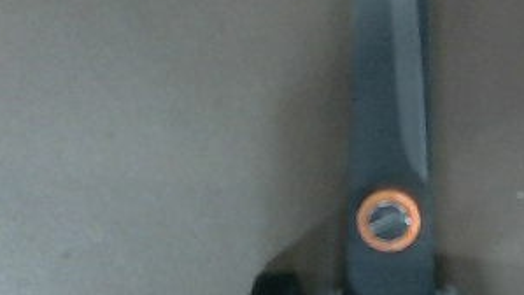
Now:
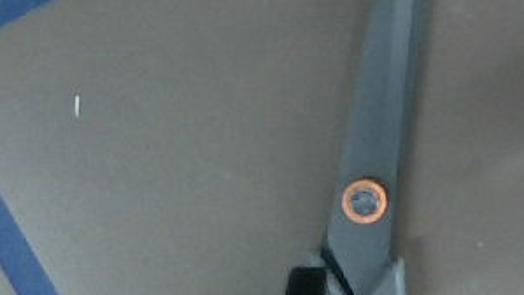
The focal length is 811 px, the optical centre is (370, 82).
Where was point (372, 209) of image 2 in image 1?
moved
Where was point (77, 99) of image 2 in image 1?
out of view
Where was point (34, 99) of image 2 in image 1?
out of view
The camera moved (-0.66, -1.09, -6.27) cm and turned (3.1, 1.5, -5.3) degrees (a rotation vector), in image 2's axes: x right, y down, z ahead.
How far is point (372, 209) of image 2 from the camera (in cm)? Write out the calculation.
Match in image 1: it moved, so can't triangulate
Depth by eye ≈ 19.9 cm
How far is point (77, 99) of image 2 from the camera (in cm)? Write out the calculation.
Match in image 1: out of view, so can't triangulate
Depth by eye ≈ 21.0 cm
